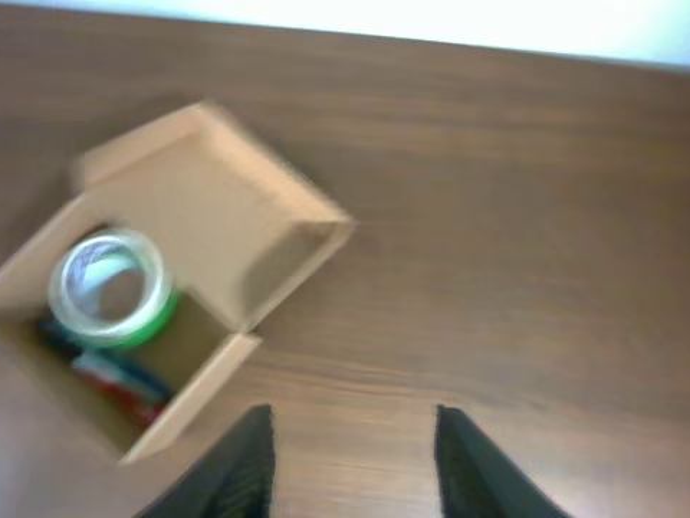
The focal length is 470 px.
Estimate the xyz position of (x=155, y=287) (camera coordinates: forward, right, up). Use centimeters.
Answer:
(43.0, -17.2, -2.6)

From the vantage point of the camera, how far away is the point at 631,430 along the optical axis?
1.519 ft

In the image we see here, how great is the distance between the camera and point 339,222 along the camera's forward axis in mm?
490

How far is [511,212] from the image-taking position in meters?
0.516

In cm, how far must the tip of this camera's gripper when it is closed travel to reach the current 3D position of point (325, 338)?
39.4

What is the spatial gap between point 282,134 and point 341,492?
1.265ft

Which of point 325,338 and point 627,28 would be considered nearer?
point 325,338

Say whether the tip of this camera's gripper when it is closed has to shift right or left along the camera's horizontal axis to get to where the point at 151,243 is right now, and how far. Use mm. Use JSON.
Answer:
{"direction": "left", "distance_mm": 185}

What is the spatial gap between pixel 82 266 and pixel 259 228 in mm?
173

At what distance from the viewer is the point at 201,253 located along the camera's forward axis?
18.71 inches

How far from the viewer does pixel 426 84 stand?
0.553 metres

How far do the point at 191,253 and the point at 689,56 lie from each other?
644 millimetres

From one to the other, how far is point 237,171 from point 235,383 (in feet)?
0.744

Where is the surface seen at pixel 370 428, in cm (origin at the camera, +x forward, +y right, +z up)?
(46.5, 2.5, -16.8)

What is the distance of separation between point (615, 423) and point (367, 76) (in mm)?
467

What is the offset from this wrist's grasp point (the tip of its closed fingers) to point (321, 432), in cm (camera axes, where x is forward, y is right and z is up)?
(36.9, -2.5, -13.8)

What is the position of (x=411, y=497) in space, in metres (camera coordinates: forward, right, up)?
(0.450, 0.065, -0.231)

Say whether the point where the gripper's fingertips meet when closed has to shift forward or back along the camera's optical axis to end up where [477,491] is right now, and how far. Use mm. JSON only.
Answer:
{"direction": "back", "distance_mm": 31}

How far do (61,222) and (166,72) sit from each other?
0.768 feet

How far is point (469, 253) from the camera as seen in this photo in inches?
19.88

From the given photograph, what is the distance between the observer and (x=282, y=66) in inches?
21.99

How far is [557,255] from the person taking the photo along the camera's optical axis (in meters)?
0.505

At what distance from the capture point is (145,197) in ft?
1.552

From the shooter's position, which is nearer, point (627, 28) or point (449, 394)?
point (449, 394)
